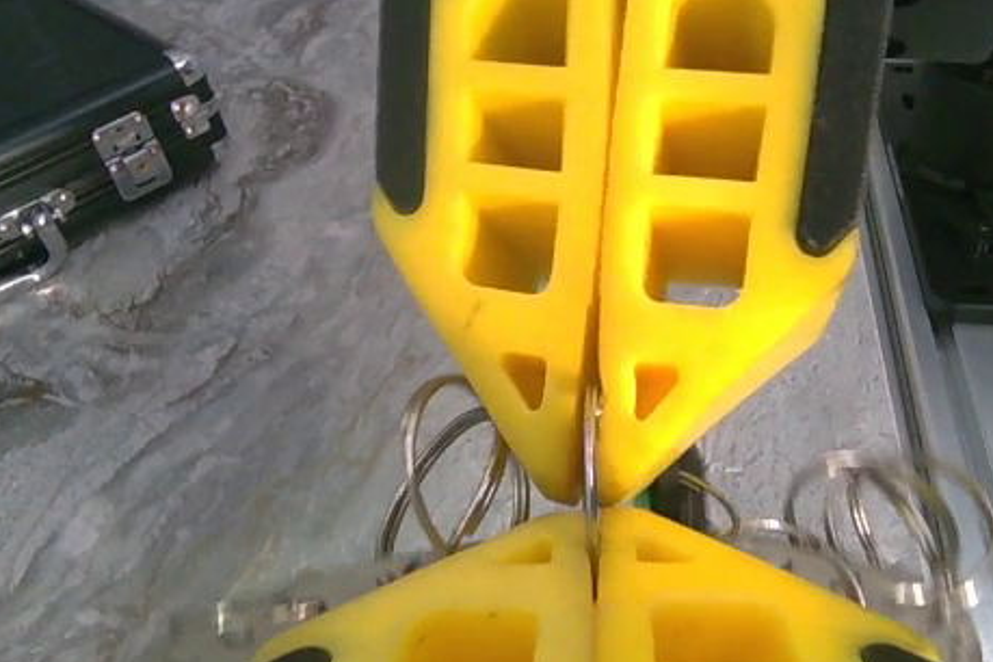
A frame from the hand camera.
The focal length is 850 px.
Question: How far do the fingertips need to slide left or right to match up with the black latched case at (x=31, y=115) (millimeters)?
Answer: Left 261 mm

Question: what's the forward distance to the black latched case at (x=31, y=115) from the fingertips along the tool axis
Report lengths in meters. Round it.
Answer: 0.31 m

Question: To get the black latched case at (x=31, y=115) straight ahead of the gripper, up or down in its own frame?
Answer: Down

